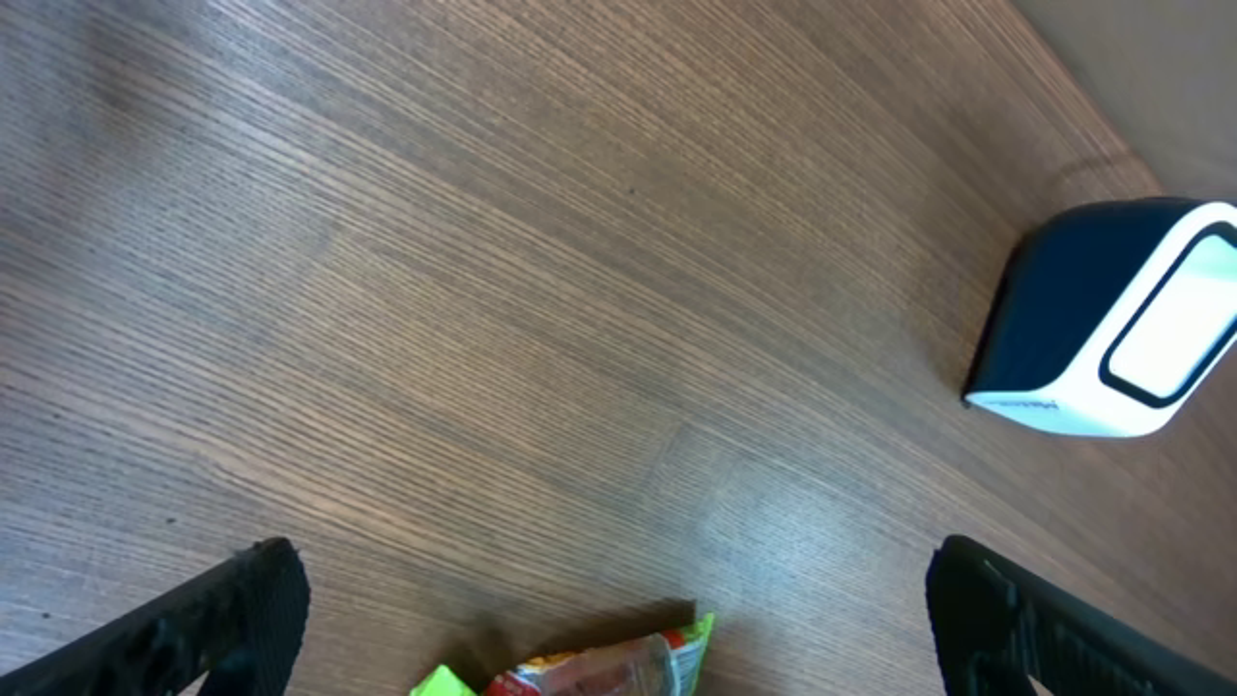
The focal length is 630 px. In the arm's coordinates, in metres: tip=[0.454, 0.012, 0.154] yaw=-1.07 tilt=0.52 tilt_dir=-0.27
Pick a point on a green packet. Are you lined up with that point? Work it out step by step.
Green packet: pixel (650, 666)
Spot straight below the gripper: (462, 398)
Offset right in the image ≈ 0.076 m
Offset up in the image ≈ -0.119 m
Image right, in the arm's axes = (cos(yaw), sin(yaw)) = (cos(-1.07), sin(-1.07)) = (0.480, -0.877)
Image up, in the arm's axes = (-sin(yaw), cos(yaw)) = (0.877, 0.480)
Move = offset right × image right + offset up × image up = 0.076 × (0.480, -0.877) + (-0.119) × (0.877, 0.480) = (-0.068, -0.124) m
Goal = tip + move = (0.454, 0.012) + (-0.068, -0.124) = (0.386, -0.112) m
Distance to move = √((-0.068)² + (-0.124)²) = 0.141 m
Lined up (within 0.02 m)? 0.141 ≥ 0.02, so no
